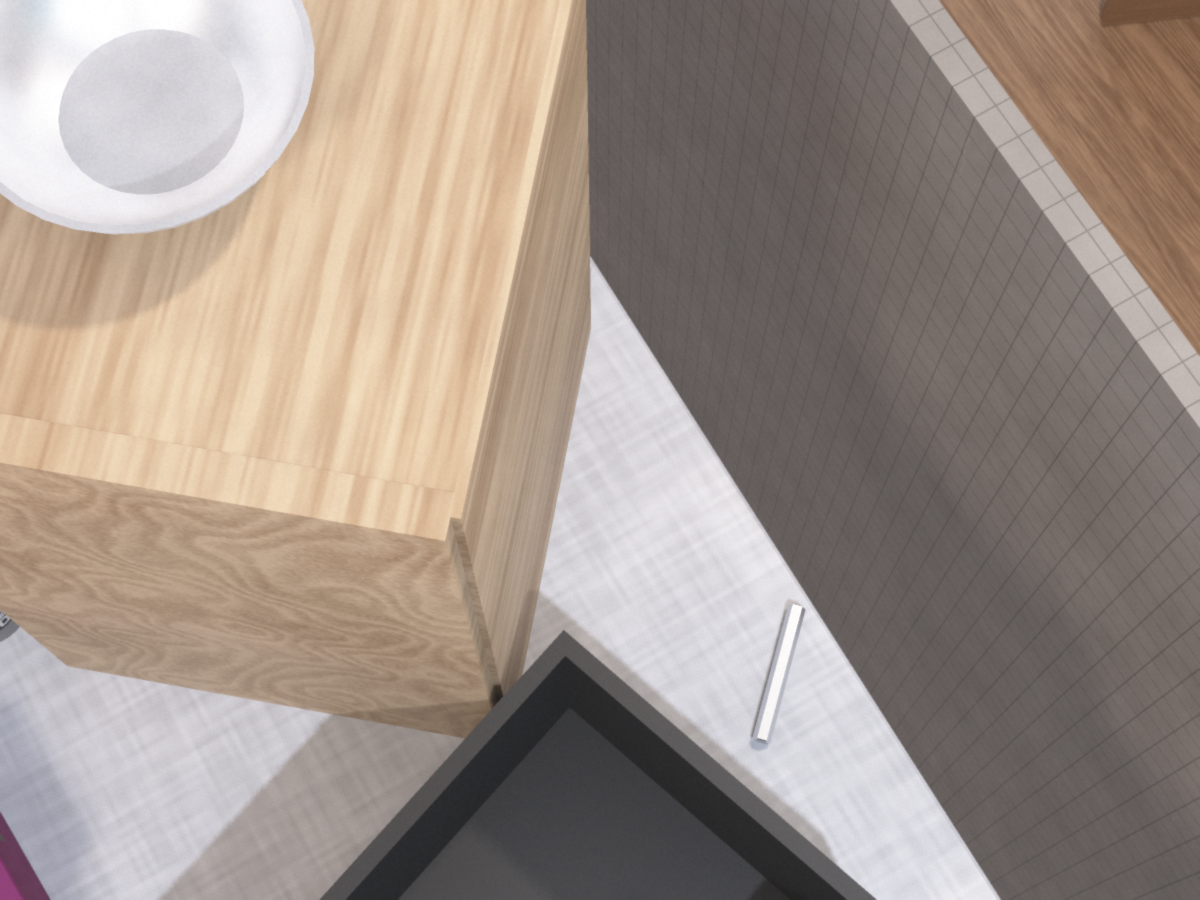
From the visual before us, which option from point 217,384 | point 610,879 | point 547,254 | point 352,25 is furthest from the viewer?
point 610,879

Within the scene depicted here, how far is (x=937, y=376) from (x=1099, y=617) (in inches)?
6.55

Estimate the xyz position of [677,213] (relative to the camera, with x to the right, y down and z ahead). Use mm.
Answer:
(59, -179, 1497)

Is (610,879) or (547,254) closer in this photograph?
(547,254)

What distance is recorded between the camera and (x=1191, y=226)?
6.591 feet

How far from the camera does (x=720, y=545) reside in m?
1.019

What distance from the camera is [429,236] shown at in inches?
26.46

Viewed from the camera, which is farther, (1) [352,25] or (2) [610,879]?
(2) [610,879]

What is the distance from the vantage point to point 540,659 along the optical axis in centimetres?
87.8

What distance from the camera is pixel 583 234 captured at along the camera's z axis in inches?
35.92

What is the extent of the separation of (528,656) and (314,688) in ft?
0.395

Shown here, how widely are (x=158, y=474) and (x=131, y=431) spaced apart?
0.71 inches

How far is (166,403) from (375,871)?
289 mm

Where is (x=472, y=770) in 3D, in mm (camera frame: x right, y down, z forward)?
(-57, 143, 884)

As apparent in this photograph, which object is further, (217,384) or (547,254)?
(547,254)

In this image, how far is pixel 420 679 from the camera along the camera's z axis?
0.864 meters

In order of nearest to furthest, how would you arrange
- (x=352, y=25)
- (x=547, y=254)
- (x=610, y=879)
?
(x=352, y=25), (x=547, y=254), (x=610, y=879)

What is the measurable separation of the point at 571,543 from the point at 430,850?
176mm

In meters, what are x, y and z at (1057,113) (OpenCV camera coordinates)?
(0.474, -0.349, 2.050)

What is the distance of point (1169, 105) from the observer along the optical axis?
80.83 inches

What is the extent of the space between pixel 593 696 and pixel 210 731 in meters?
0.209

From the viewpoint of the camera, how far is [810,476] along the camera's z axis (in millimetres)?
1532

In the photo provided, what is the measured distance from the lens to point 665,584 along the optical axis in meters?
1.013
